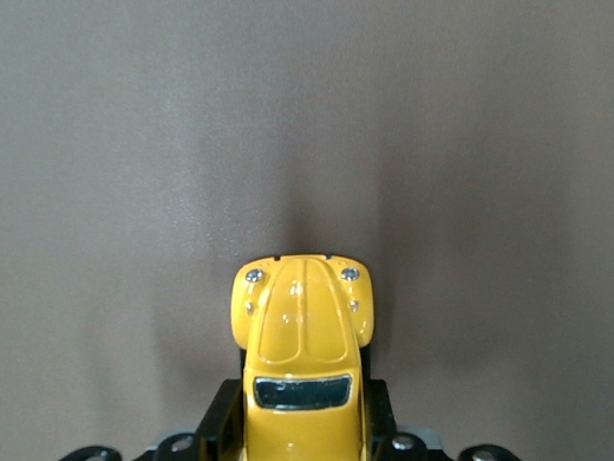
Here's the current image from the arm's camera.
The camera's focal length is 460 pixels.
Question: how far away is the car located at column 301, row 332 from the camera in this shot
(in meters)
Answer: Somewhere near 0.140 meters.

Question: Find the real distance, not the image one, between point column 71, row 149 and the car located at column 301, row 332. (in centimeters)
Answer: Roughly 10.1 centimeters in a straight line.

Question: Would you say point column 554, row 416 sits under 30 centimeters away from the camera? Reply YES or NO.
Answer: YES

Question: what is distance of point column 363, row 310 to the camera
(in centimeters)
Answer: 14.9 centimeters, roughly.

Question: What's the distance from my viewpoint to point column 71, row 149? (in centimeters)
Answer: Maybe 16.1 centimeters.

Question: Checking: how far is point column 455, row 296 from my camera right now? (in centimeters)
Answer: 16.5 centimeters or so.

